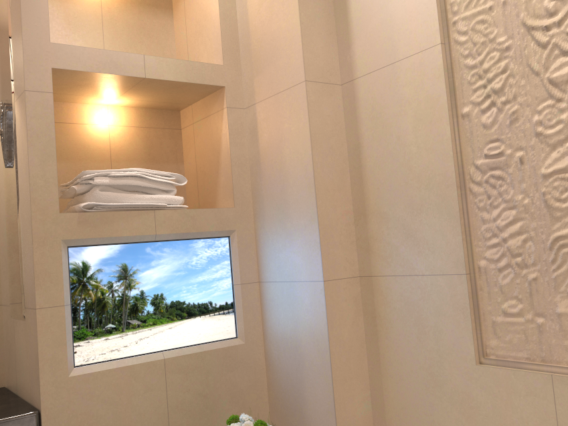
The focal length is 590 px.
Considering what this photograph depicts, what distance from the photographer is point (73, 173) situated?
2.18 m

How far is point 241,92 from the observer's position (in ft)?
7.19

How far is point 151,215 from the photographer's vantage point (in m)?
1.94

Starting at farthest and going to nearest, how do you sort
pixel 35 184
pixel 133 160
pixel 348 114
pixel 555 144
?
pixel 133 160
pixel 348 114
pixel 35 184
pixel 555 144

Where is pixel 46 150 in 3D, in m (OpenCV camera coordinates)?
(-0.71, -0.19, 1.77)

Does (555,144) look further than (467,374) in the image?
No

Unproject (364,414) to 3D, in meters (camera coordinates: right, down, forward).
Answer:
(0.26, 0.64, 1.89)

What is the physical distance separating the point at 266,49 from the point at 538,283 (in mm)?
1184

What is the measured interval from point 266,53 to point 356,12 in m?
0.35

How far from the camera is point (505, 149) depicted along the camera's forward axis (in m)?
1.51

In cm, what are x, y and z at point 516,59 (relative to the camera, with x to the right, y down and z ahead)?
(58, -38, 148)

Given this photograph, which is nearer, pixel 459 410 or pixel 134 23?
pixel 459 410

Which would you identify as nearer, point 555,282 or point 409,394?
point 555,282

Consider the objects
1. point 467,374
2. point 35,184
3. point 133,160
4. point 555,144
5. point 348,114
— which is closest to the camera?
point 555,144

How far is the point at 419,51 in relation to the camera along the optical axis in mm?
1697

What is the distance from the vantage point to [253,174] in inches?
84.8

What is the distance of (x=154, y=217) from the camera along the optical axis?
1.95m

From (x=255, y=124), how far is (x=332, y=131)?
0.34 m

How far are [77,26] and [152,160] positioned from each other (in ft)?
1.88

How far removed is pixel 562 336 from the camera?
4.61 feet

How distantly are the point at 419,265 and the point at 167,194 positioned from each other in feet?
2.85

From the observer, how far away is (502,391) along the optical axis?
152 cm

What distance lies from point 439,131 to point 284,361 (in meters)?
0.94
